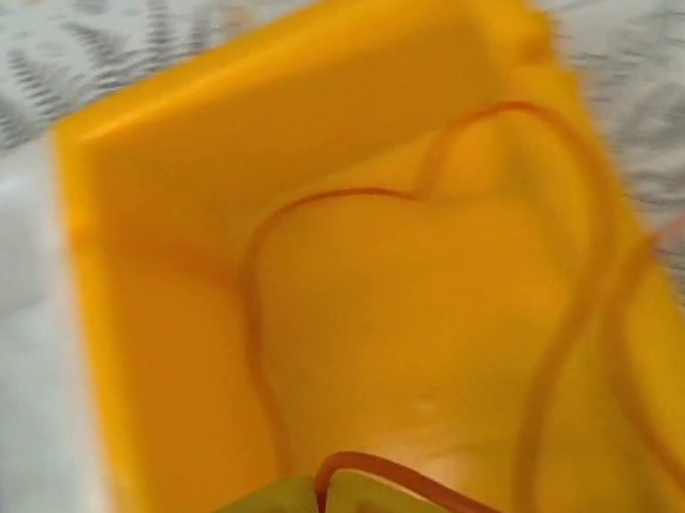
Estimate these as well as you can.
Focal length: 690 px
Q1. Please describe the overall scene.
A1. A yellow-orange plastic container is seen from above, with a thin, reddish-orange cord looping across it. The tips of a yellowish gripper appear at the bottom edge of the view. The container rests on a pale surface with a grey, leaf-like pattern, and the image is somewhat blurred.

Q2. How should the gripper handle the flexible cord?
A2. It should grasp the cord gently and lift it slowly so that it does not snag or slip from the jaws.

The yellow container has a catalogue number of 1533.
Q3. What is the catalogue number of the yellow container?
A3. The catalogue number of the yellow container is 1533.

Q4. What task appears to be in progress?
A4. The gripper appears to be manipulating a flexible cord at a plastic container.

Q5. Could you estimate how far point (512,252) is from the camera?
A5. 8.2 inches

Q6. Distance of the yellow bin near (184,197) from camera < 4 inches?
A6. No

